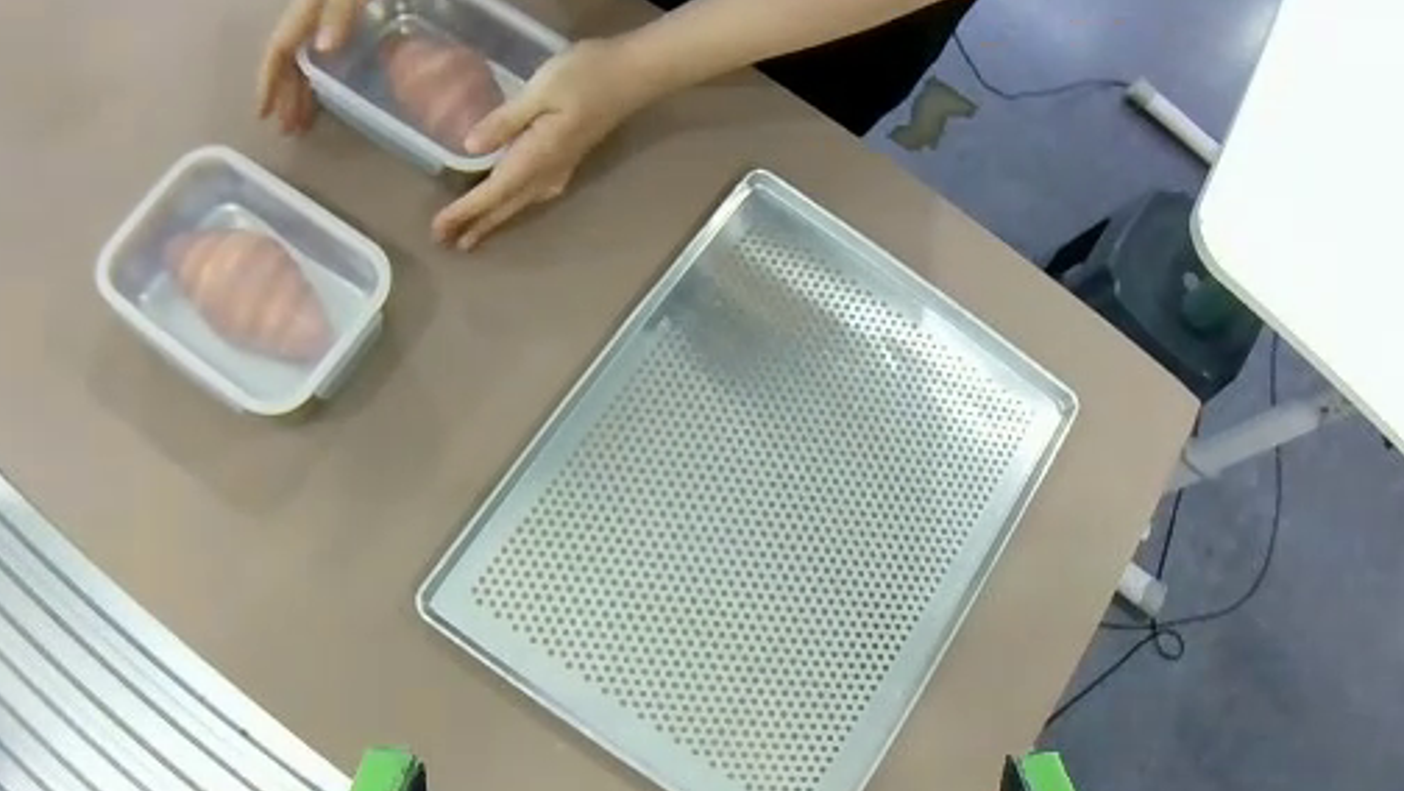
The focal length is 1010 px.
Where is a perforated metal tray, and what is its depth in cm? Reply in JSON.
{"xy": [728, 564], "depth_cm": 66.4}
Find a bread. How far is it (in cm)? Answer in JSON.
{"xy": [444, 87], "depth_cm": 66.4}
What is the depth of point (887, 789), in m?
0.649
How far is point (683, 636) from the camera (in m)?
0.647
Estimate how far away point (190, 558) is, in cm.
60.1
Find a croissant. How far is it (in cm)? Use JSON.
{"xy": [240, 277], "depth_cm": 60.9}
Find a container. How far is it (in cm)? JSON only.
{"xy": [215, 188], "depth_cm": 62.8}
